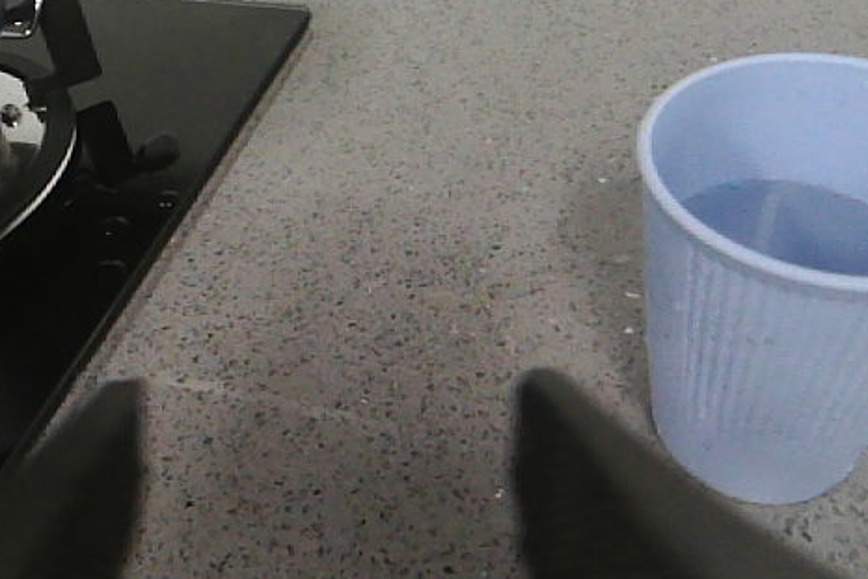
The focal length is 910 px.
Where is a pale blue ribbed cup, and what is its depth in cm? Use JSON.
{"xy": [783, 161], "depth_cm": 24.3}
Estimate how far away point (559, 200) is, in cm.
36.5
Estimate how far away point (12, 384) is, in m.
0.32
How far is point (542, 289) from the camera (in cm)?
33.2
